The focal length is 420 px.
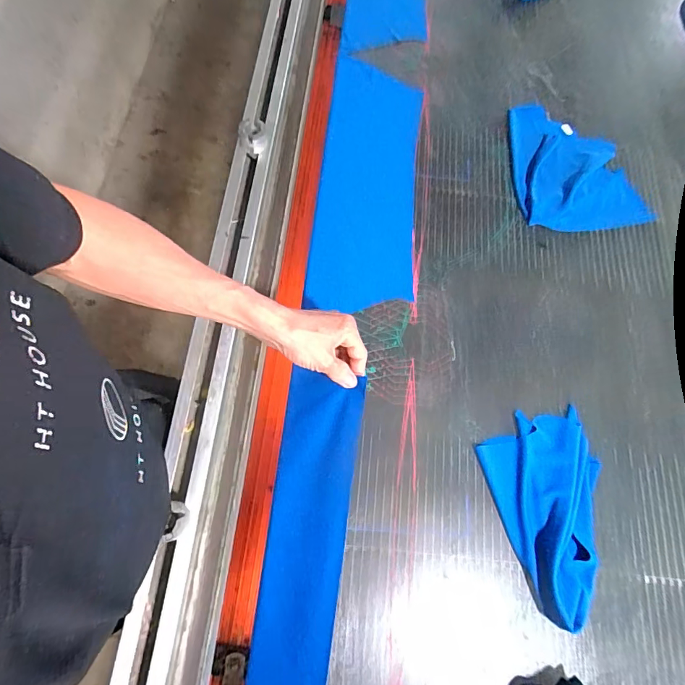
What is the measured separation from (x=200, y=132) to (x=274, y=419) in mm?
1242

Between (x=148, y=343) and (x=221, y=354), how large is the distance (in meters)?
0.898

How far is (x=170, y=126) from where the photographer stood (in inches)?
59.25

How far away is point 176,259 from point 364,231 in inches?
12.12

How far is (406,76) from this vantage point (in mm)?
684

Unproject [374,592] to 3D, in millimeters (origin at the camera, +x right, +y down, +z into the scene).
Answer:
(35, 274, 458)

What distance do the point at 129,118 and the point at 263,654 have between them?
66.22 inches

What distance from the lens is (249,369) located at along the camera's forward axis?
52.5 cm

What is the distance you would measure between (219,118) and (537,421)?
1550 millimetres

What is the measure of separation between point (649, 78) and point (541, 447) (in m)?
0.706

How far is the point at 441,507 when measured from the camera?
48.1 centimetres

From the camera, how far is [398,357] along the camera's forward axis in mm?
544

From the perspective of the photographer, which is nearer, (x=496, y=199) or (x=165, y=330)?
(x=496, y=199)

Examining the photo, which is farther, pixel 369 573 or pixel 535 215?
pixel 535 215

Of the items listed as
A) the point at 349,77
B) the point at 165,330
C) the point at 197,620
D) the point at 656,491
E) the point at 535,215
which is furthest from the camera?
the point at 165,330

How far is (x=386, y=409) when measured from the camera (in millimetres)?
520

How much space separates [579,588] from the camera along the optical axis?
1.443ft

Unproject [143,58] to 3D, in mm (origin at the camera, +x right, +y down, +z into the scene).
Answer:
(-736, -1050, 1564)

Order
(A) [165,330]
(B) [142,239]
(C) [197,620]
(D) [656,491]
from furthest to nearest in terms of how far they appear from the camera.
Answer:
(A) [165,330]
(D) [656,491]
(C) [197,620]
(B) [142,239]

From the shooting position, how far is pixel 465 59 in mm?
698

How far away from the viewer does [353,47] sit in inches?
27.71

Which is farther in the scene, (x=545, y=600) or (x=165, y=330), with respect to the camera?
(x=165, y=330)

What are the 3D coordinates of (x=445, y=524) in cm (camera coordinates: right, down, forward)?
(11.7, 20.7, 47.6)
